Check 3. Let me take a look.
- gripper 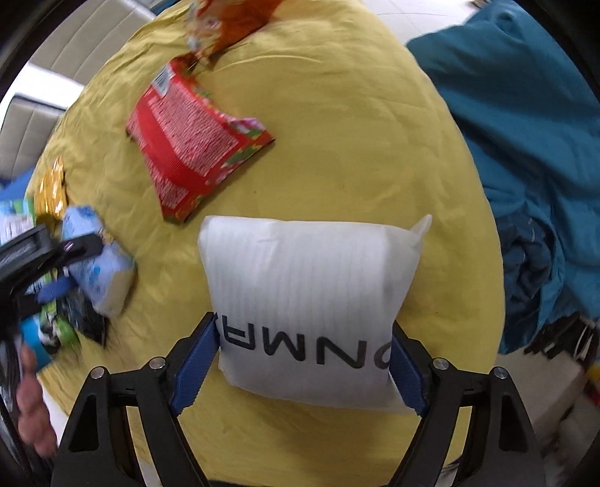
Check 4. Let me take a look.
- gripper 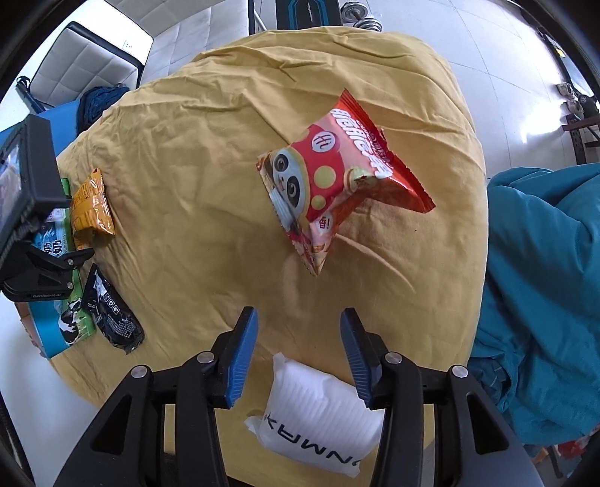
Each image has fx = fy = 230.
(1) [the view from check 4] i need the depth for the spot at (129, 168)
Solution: Roughly 0.172 m.
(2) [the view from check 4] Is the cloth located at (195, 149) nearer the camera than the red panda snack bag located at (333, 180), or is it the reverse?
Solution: the red panda snack bag
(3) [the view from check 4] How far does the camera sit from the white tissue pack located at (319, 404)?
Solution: 0.144 m or so.
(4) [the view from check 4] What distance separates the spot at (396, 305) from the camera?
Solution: 0.141 m.
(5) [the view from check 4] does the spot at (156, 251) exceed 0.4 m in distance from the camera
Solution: no
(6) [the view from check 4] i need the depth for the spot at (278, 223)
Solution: Approximately 0.153 m.
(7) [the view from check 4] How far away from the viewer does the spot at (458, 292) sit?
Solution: It's 0.131 m away.
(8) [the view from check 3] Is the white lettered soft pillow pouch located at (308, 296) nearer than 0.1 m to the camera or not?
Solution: yes
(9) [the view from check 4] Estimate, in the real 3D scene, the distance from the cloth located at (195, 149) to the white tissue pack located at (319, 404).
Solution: That's roughly 0.215 m.
